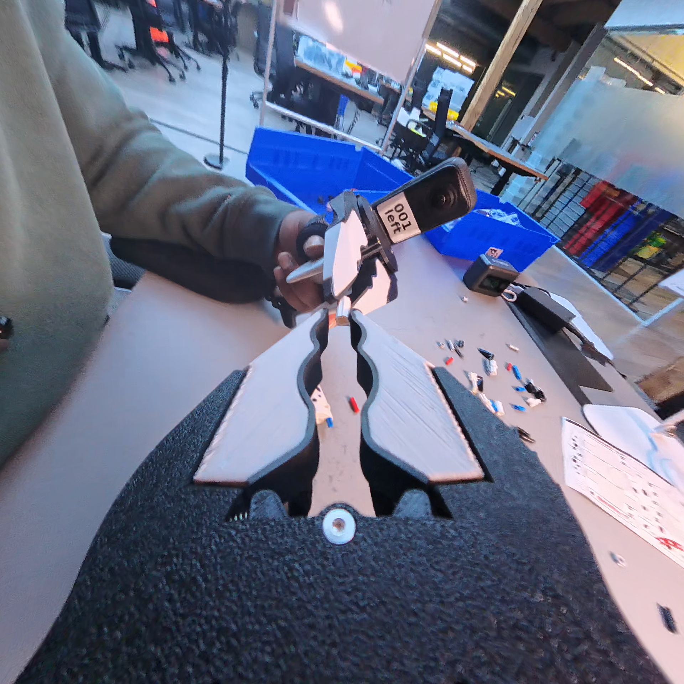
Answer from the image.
Quick check: how far is the point at <280, 428> from the point at <117, 363>? Measure in m. Round it. Just the number. 0.2
Quick check: how far is the point at <412, 44> from the point at <627, 538>? Measure in m. Round it. Just the number. 2.7
Quick check: how far is the point at <670, 169> from the point at <340, 5>? Measure in m. Round it. Just the number. 4.1
Tell me how far into the scene the point at <627, 200> sits, measured from the camera. Measure in m. Round it. Just the number. 3.8
Depth to the point at <412, 44>, please. Measure in m. Round it. Just the number. 1.9
Estimate the distance from the camera to the point at <670, 169>. Measure in m. Round it. Just the number. 3.3
